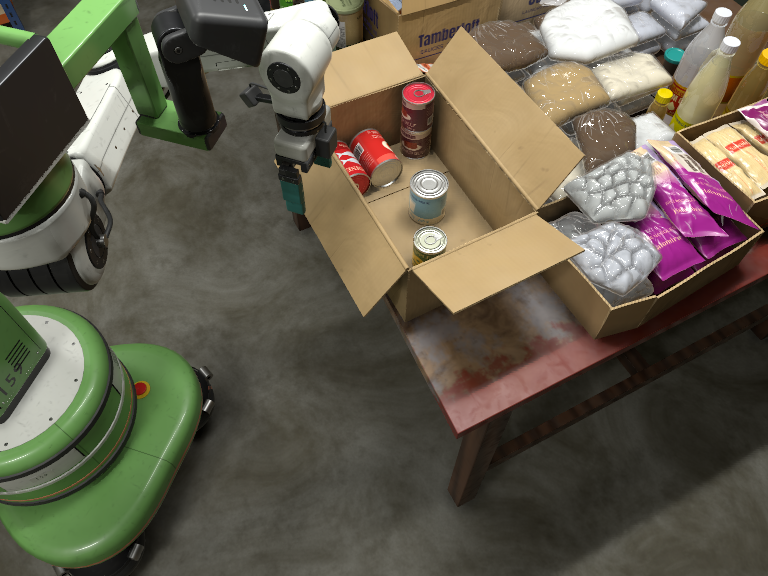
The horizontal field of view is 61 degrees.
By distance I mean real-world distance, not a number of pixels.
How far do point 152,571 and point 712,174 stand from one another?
154.6cm

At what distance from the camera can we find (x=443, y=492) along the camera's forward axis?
171.4 centimetres

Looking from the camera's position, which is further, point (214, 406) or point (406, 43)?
point (214, 406)

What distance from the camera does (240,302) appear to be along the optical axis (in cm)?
203.3

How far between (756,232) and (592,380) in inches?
32.14

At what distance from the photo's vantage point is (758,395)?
1.870 metres

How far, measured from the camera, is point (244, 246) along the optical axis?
2.153 meters

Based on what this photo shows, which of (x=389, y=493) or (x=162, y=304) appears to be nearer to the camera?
(x=389, y=493)

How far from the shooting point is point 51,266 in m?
0.708

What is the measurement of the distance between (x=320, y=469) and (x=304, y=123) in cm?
112.4

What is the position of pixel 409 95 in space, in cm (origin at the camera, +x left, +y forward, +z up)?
(-5.0, 126.5, 37.4)

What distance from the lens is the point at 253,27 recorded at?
672 millimetres

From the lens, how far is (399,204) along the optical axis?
1311 millimetres

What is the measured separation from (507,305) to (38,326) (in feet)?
3.276

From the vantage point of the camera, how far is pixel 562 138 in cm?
107.1

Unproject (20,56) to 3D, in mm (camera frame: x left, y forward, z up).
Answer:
(310, 554, 197)

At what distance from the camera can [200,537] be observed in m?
1.648

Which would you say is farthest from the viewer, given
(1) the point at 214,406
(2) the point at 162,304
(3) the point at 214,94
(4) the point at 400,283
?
(3) the point at 214,94

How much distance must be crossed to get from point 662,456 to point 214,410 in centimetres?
124.3

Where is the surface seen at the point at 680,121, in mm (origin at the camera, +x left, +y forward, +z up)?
(-611, 1341, 343)

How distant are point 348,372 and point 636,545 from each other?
0.883 m

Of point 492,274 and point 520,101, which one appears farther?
point 520,101

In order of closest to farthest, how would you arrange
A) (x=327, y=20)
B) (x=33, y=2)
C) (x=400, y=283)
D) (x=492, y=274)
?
1. (x=327, y=20)
2. (x=492, y=274)
3. (x=400, y=283)
4. (x=33, y=2)
